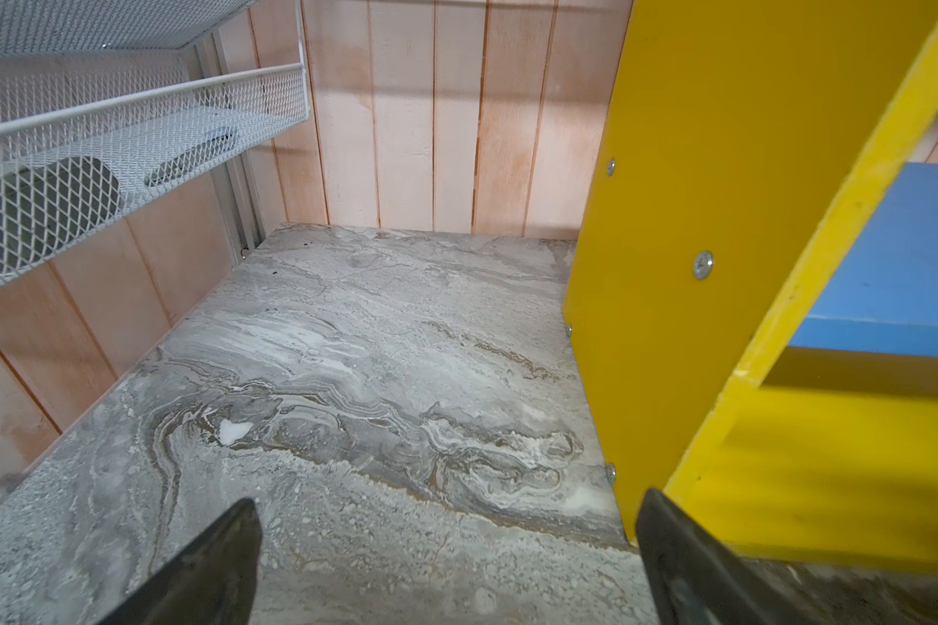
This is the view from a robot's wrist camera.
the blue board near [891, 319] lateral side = right
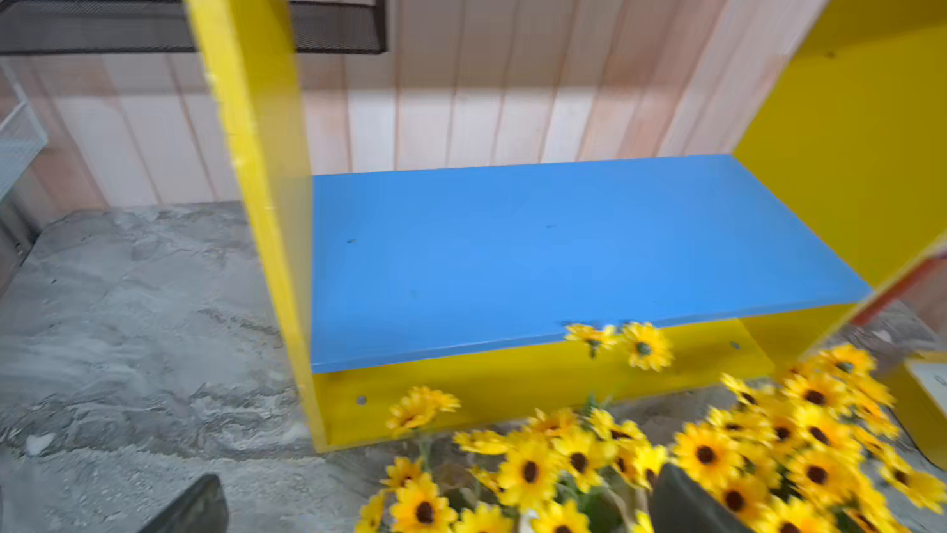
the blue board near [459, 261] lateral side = right
